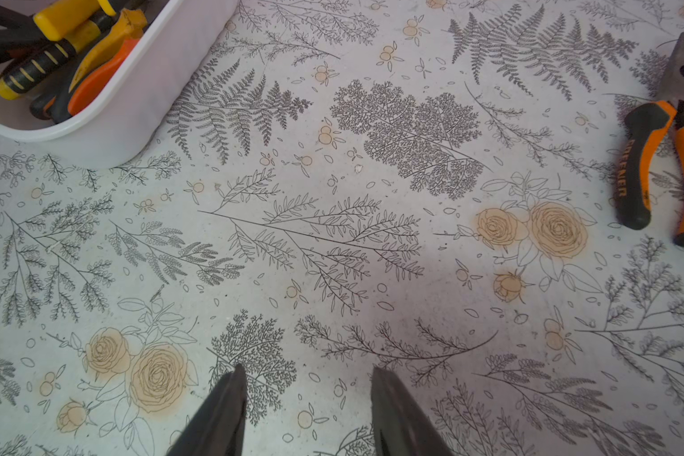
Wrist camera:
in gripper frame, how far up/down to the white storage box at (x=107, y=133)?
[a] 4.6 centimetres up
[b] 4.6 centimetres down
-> [a] 4.6 centimetres up
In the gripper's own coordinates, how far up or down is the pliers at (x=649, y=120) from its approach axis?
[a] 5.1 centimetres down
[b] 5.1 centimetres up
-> [b] 5.1 centimetres up
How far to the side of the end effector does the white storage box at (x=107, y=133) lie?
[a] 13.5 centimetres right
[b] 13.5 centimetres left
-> [b] 13.5 centimetres left
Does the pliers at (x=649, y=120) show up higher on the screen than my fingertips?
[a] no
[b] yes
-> [b] yes
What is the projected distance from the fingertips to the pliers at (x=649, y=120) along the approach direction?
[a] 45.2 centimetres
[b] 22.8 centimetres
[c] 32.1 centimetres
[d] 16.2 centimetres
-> [d] 16.2 centimetres
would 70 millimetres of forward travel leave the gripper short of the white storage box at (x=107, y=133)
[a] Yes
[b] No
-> [a] Yes
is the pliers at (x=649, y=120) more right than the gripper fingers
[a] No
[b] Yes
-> [b] Yes
